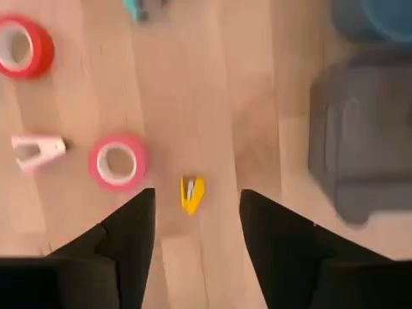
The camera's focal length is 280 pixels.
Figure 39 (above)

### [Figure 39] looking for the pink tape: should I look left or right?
left

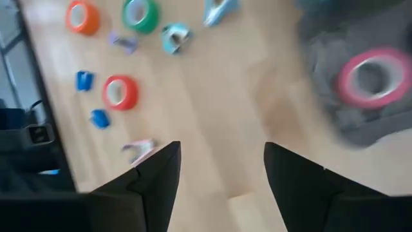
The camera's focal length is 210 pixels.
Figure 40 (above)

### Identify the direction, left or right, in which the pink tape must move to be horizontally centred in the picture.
left

